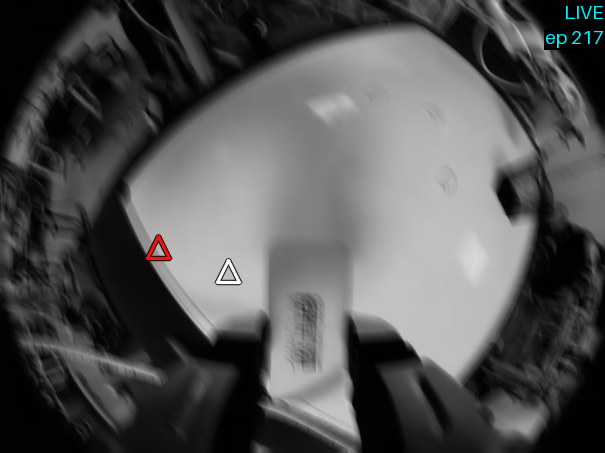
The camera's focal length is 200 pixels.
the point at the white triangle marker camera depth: 19.5 centimetres
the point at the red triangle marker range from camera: 19.3 centimetres
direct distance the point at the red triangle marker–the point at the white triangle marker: 10.1 centimetres
